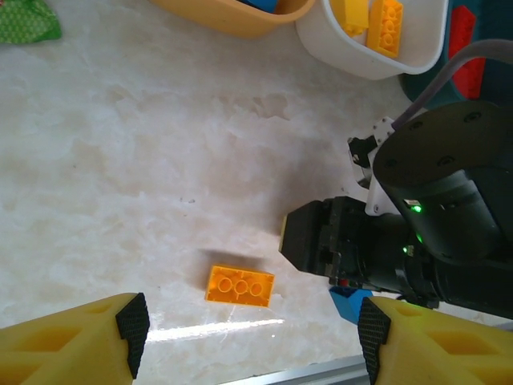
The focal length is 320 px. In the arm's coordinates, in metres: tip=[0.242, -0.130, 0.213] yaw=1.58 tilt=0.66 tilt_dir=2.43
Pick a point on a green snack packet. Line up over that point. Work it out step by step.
Green snack packet: pixel (27, 20)
Where the gripper would land: (148, 239)
Gap right in the picture ≈ -0.089 m
Gap up in the picture ≈ 0.165 m
Picture right, in the arm's axes = (cos(yaw), sin(yaw)) = (cos(1.58), sin(1.58)) = (-0.009, 1.000)
Picture up, in the arm's axes = (-sin(yaw), cos(yaw)) = (-1.000, -0.009)
Move = gap right × picture right + gap up × picture up = -0.089 × (-0.009, 1.000) + 0.165 × (-1.000, -0.009) = (-0.164, -0.090) m
Target = tip + move = (0.242, -0.130) + (-0.164, -0.090) = (0.078, -0.220) m
Distance to move = √((-0.164)² + (-0.090)²) = 0.187 m
Lined up already (within 0.02 m)? 0.187 ≥ 0.02, so no
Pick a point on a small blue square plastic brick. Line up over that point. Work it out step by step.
Small blue square plastic brick: pixel (348, 298)
Where the gripper would land: (148, 239)
Gap right in the picture ≈ 0.196 m
Gap up in the picture ≈ -0.068 m
Picture right, in the arm's axes = (cos(yaw), sin(yaw)) = (cos(1.58), sin(1.58)) = (-0.009, 1.000)
Picture up, in the arm's axes = (-sin(yaw), cos(yaw)) = (-1.000, -0.009)
Move = gap right × picture right + gap up × picture up = 0.196 × (-0.009, 1.000) + (-0.068) × (-1.000, -0.009) = (0.066, 0.197) m
Target = tip + move = (0.242, -0.130) + (0.066, 0.197) = (0.308, 0.067) m
Distance to move = √(0.066² + 0.197²) = 0.208 m
Lined up already (within 0.02 m)? 0.208 ≥ 0.02, so no
